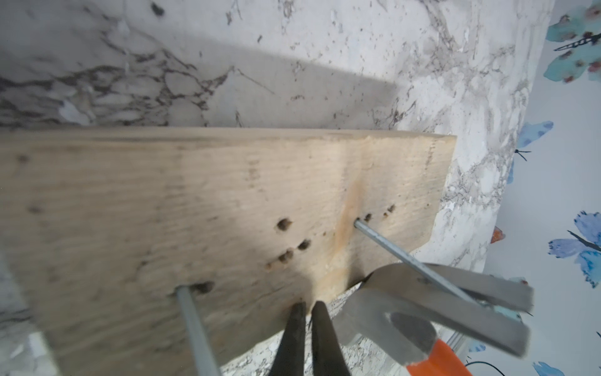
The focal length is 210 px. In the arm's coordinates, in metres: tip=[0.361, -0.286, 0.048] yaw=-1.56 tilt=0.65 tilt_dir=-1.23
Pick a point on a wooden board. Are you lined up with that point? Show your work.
Wooden board: pixel (138, 212)
Going straight down, the gripper lands at: (303, 311)
Offset right in the picture ~ -0.050 m
Offset up in the picture ~ 0.057 m
Picture right, in the arm's axes = (cos(yaw), sin(yaw)) = (cos(-1.56), sin(-1.56)) = (0.011, -1.000)
Picture up, in the arm's axes = (-sin(yaw), cos(yaw)) = (1.000, 0.011)
Move = offset right * picture right + offset up * picture up = -0.050 * (0.011, -1.000) + 0.057 * (1.000, 0.011) = (0.056, 0.051) m
Goal = tip + move = (0.361, -0.286) + (0.056, 0.051) = (0.417, -0.235) m
Distance to move = sqrt(0.056**2 + 0.051**2) = 0.076 m
Lined up (within 0.02 m)? 0.076 >= 0.02, so no
